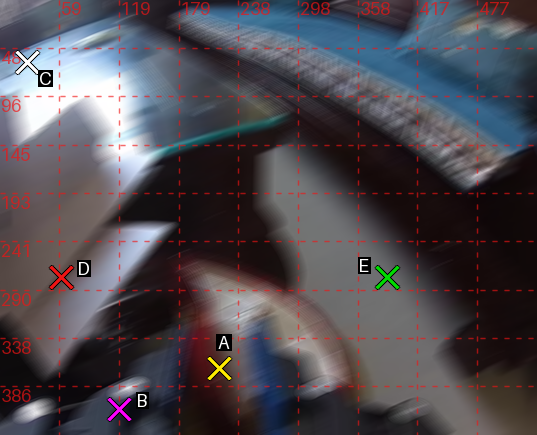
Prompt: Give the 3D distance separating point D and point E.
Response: 0.788 m

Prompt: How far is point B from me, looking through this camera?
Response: 0.058 m

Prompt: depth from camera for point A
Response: 0.094 m

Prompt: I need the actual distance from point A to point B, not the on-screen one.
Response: 0.041 m

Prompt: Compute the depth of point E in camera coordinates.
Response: 0.777 m

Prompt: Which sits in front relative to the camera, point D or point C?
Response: point D

